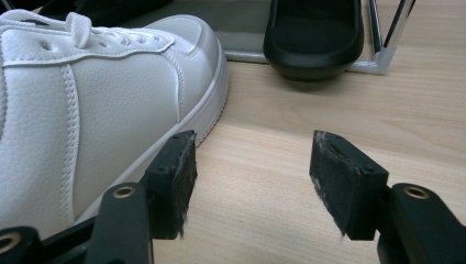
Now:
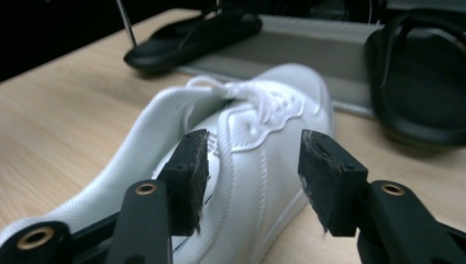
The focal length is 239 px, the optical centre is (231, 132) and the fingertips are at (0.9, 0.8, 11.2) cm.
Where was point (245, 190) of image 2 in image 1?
[32, 111]
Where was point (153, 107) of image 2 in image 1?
out of view
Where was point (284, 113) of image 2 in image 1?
[133, 47]
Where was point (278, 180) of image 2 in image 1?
[112, 110]
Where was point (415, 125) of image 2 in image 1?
[300, 56]
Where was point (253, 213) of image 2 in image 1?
[57, 142]
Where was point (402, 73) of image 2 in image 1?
[294, 15]
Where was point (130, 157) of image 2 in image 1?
out of view
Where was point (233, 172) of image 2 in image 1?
[6, 89]
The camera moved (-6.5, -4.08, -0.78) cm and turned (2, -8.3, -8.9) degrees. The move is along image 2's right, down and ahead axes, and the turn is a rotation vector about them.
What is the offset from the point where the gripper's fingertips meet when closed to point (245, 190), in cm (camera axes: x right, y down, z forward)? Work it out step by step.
Same point in image 1: (32, 111)
Lens distortion: small
Without the rotation = (32, 111) rotated by (-2, 8.3, 8.9) degrees = (89, 96)
Parallax in x = 89 - 245 = -156 px
Pixels from centre = 89 - 231 = -142 px
Depth = (focal length * move right - pixels from centre * move ahead) / parallax = (239 * (-6.5) - (-142) * (-0.78)) / (-156) = (-1553.5 - 110.76) / (-156) = -1664.26 / (-156) = 10.7 cm
Right of the camera = (x - centre x) * depth / focal length = (245 - 231) * 10.7 / 239 = 0.6 cm
Down from the camera = (y - centre y) * depth / focal length = (190 - 132) * 10.7 / 239 = 2.6 cm
Offset = (right, down, depth) - fingertips = (0.6, 2.6, 10.7) - (0.9, 0.8, 11.2) = (-0.3, 1.8, -0.5) cm
Between the fingers? maybe
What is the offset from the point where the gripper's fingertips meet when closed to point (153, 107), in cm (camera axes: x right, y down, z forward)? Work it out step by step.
Same point in image 1: out of view, so can't triangulate
Depth by eye ~ 12.9 cm
Right of the camera = (x - centre x) * depth / focal length = (153 - 231) * 12.9 / 239 = -4.2 cm
Down from the camera = (y - centre y) * depth / focal length = (107 - 132) * 12.9 / 239 = -1.3 cm
Offset = (right, down, depth) - fingertips = (-4.2, -1.3, 12.9) - (0.9, 0.8, 11.2) = (-5.1, -2.1, 1.7) cm
Between the fingers? no
